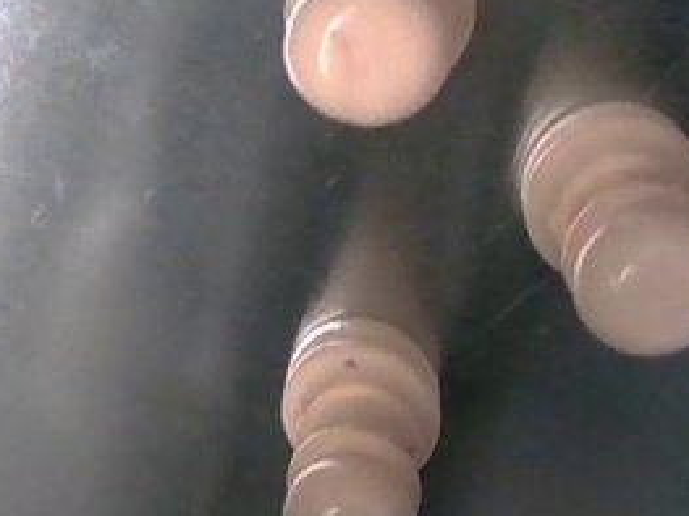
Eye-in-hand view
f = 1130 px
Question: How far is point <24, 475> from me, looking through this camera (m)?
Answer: 0.123 m

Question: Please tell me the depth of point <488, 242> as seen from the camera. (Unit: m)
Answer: 0.109 m

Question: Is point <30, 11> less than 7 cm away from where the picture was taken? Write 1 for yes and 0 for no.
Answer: 0

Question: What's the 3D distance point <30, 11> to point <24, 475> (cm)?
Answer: 5.1 cm

